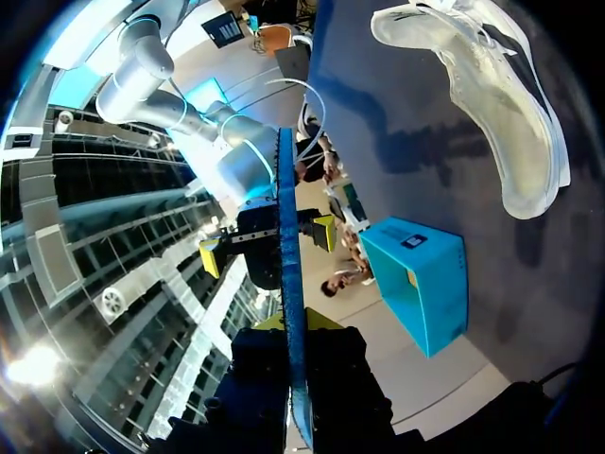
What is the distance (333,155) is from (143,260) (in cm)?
468.7

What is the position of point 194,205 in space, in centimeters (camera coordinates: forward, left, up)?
(580.7, 345.1, 85.4)

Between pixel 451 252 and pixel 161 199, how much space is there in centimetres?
586.8

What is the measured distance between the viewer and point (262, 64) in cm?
148.1

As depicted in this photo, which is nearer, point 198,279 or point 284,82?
point 284,82

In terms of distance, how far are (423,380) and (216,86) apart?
2.998 meters

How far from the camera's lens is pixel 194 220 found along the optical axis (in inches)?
224.56

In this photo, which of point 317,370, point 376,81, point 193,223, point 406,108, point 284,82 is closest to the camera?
point 317,370

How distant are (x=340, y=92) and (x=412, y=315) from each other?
0.756 metres

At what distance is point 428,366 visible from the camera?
1107 mm

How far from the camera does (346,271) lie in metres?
2.357

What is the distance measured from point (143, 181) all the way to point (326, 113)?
559.5cm

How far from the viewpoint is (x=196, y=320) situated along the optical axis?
3801 mm

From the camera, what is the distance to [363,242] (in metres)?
0.676

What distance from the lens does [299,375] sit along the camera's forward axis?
2.73 inches

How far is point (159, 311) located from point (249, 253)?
4697 millimetres

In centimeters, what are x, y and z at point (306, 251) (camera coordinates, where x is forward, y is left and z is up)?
(257.9, -7.8, -24.6)

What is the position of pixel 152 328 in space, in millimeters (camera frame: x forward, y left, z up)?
(2978, 3107, -2027)

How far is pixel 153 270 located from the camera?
10.723ft

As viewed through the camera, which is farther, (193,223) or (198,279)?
(193,223)

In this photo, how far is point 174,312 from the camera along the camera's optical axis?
376.3cm

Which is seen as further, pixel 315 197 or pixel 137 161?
pixel 137 161

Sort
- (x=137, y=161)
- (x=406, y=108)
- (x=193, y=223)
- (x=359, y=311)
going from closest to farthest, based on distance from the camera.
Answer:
(x=406, y=108) < (x=359, y=311) < (x=137, y=161) < (x=193, y=223)
